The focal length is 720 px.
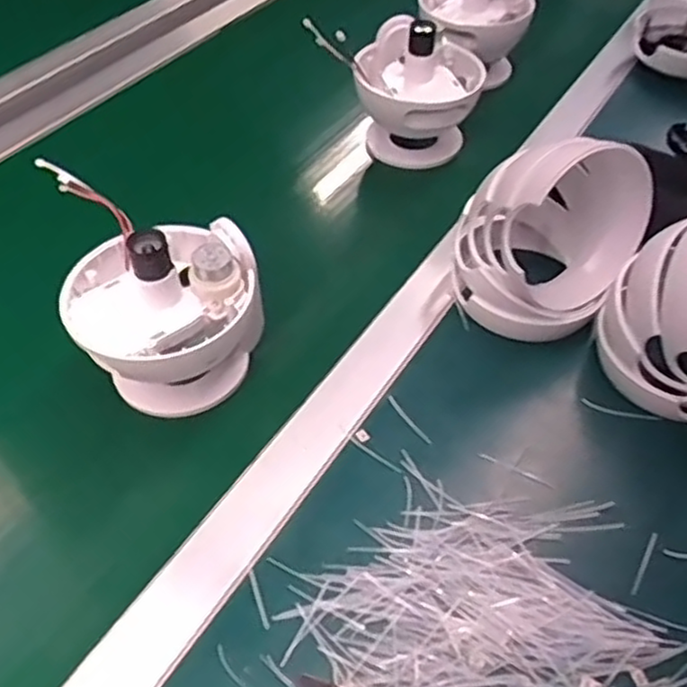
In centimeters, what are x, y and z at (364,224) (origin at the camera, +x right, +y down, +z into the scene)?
(2.2, -12.4, 74.9)

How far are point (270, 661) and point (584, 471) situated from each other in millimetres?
223

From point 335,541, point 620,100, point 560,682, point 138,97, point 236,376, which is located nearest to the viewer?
point 560,682

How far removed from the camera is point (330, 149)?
0.727 meters

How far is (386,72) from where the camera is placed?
26.62 inches

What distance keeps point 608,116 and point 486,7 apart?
9.94 inches

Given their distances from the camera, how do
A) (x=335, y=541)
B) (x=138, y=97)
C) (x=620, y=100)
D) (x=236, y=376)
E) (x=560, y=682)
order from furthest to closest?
(x=620, y=100) → (x=138, y=97) → (x=236, y=376) → (x=335, y=541) → (x=560, y=682)

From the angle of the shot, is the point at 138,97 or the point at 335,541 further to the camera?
the point at 138,97

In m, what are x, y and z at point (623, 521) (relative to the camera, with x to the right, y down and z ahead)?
(0.169, 0.108, 0.429)

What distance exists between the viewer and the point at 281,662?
37.2cm

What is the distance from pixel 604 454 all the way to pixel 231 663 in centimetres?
26.4

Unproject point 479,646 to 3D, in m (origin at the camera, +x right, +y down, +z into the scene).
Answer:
(0.072, 0.159, 0.375)

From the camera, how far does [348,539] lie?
0.419 metres

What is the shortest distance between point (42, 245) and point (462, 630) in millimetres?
687

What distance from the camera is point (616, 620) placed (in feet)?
1.277

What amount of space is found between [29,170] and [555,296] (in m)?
0.607

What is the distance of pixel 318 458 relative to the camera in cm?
45.3

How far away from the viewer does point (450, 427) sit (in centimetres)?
47.6

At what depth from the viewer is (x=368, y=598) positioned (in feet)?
1.290

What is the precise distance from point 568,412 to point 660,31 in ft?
2.114

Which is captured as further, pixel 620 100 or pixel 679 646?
pixel 620 100

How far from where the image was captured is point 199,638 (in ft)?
1.250

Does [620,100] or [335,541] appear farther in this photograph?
[620,100]
